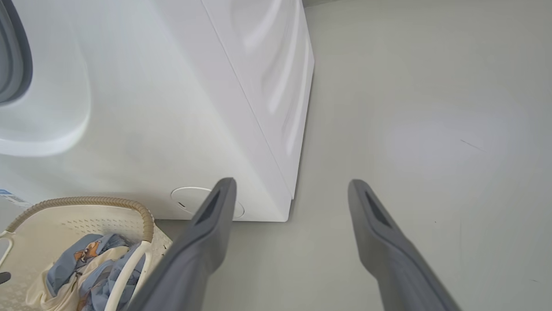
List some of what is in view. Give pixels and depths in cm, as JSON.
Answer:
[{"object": "grey seal", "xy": [14, 65], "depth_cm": 26.3}]

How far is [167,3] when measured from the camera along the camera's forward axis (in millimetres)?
182

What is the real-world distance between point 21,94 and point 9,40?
0.09 meters

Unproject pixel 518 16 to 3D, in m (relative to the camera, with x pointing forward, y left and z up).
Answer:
(0.556, -0.515, 0.293)

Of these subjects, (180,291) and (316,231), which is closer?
(180,291)

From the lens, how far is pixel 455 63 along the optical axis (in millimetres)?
532

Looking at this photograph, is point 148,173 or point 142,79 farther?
point 148,173

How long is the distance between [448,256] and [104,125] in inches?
16.46

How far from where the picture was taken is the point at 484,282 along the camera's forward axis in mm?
317

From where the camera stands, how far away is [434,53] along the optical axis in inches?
22.29

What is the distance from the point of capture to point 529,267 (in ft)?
1.02

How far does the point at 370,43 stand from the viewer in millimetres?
647

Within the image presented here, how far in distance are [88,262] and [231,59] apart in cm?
36.0

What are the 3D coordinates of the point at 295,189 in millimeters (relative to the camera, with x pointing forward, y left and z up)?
(472, -32, -56)

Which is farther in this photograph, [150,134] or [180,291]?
[150,134]

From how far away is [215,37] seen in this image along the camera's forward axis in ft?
0.78

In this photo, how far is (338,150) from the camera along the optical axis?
0.49 m

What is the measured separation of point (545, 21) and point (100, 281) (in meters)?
0.91
